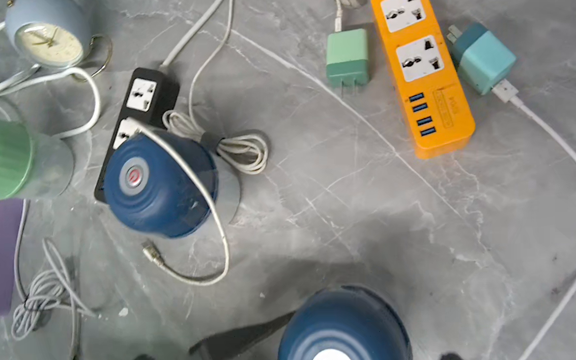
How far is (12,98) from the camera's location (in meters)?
0.526

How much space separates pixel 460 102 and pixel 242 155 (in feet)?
0.715

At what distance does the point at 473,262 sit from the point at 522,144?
0.105m

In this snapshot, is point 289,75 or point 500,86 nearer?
point 500,86

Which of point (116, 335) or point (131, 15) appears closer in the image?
point (116, 335)

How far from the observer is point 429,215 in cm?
30.2

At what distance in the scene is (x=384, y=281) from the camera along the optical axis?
0.303 m

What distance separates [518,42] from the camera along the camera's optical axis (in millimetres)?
305

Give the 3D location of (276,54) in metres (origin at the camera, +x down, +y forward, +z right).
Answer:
(-0.135, 0.385, -0.013)

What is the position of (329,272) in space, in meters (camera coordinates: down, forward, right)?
(0.084, 0.320, 0.040)

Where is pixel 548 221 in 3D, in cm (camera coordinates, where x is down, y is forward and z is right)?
(3.2, 27.2, 21.4)

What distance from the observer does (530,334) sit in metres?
0.262

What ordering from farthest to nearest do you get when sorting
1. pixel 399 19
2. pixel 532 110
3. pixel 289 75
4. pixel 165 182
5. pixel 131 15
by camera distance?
1. pixel 131 15
2. pixel 289 75
3. pixel 399 19
4. pixel 532 110
5. pixel 165 182

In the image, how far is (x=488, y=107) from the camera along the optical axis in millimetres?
303

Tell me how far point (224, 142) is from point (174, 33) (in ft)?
0.598

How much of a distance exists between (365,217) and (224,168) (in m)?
0.149

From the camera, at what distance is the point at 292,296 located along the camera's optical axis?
0.327 metres

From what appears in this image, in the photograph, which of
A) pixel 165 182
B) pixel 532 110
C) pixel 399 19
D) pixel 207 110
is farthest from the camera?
pixel 207 110

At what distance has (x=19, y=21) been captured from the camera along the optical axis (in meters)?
0.390

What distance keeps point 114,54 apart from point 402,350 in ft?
1.609

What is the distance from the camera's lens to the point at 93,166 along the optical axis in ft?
1.455

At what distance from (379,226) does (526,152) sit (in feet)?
0.452

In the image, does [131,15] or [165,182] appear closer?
[165,182]
